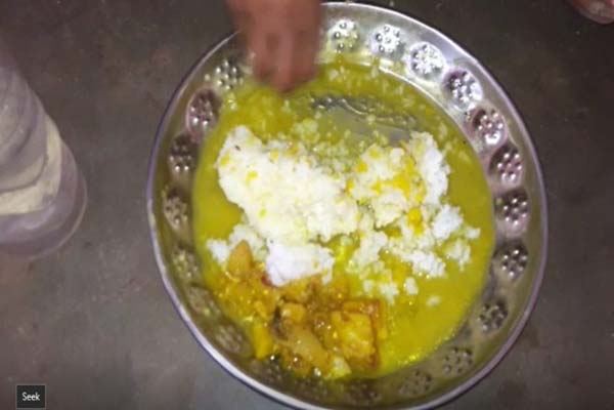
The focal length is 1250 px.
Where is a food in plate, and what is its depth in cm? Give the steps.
Pixel: (340, 223)
Opposite edges: (245, 85), (429, 353)
Size in pixels = √((429 - 245)² + (353 - 85)²) = 325 px
Actual size ≈ 19.5 cm
Distance = focal length · actual size / size in pixels = 1250 · 19.5 / 325 = 75.0 cm
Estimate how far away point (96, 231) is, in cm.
77.2
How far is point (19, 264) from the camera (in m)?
0.764
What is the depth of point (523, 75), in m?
0.831
